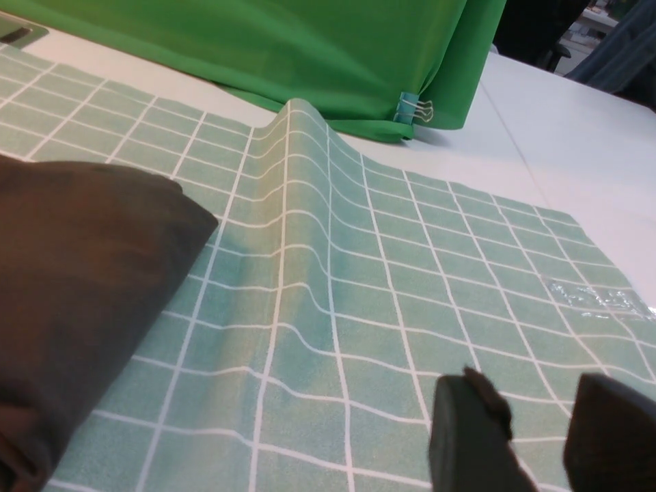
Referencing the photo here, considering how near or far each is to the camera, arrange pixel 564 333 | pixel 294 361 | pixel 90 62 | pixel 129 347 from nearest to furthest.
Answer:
1. pixel 129 347
2. pixel 294 361
3. pixel 564 333
4. pixel 90 62

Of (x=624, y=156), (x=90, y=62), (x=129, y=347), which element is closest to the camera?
(x=129, y=347)

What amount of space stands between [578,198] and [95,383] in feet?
2.123

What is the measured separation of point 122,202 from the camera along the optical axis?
14.08 inches

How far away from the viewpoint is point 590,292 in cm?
55.9

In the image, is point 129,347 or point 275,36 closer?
point 129,347

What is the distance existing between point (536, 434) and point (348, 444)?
12.6 centimetres

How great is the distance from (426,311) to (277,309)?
0.402 feet

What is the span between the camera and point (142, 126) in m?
0.547

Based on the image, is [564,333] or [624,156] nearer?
[564,333]

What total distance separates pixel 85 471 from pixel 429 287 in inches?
11.47

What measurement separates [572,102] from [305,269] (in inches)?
38.40

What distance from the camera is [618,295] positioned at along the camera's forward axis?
1.874 feet

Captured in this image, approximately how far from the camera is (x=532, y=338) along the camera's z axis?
465 mm

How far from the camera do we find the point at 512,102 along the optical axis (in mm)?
1053

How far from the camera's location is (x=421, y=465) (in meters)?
0.324

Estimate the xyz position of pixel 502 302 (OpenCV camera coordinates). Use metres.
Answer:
(0.137, 0.044, 0.494)

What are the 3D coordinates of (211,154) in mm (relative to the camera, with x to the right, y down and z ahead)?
(-103, -81, 545)

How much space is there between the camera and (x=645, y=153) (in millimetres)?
1052

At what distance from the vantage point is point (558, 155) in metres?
0.885

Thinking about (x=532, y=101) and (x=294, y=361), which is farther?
(x=532, y=101)

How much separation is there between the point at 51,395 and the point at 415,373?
22.0 cm

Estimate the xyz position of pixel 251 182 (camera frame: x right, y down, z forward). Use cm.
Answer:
(-6.6, -5.4, 52.7)
